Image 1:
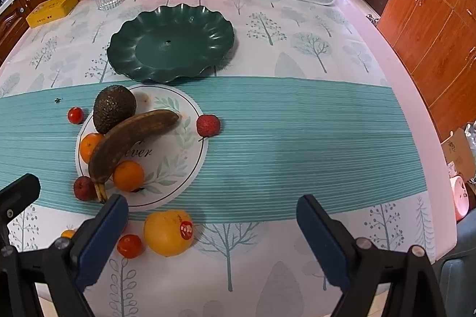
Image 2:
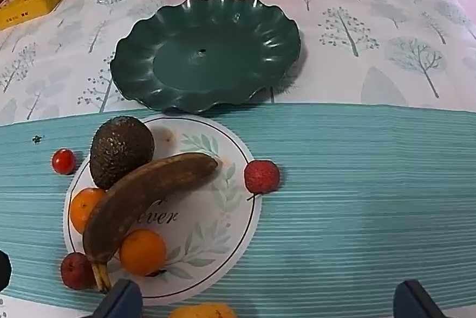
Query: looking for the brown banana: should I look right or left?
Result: left
